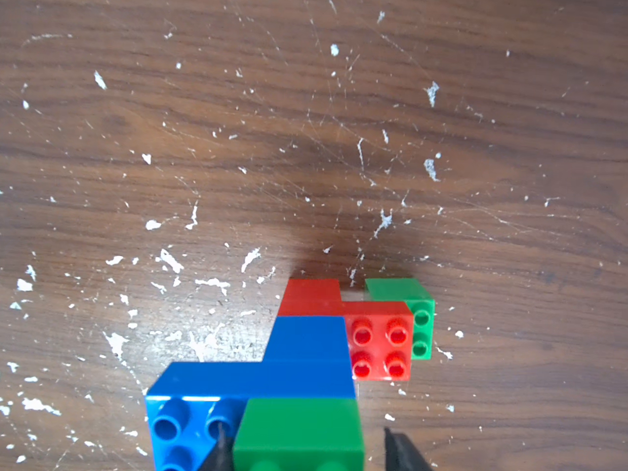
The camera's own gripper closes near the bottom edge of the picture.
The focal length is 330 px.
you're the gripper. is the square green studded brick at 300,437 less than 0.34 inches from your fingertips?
No

